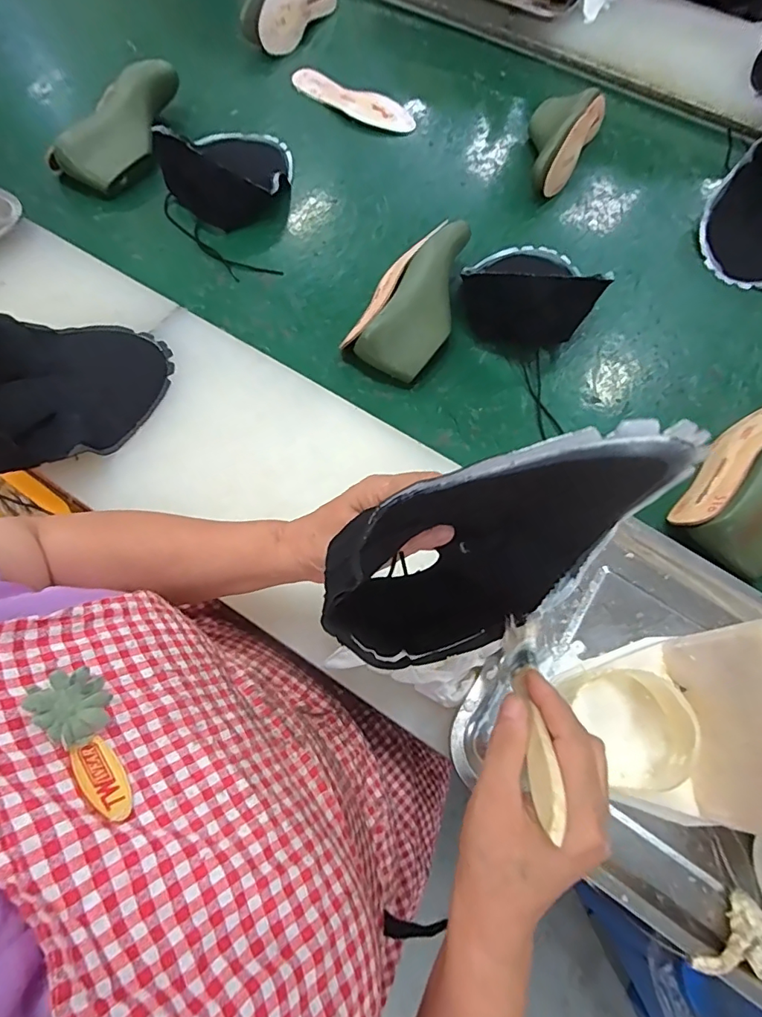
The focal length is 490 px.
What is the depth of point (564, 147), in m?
0.722
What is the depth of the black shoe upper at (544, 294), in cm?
63.5
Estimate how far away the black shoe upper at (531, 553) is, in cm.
27.3
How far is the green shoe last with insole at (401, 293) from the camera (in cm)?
62.0
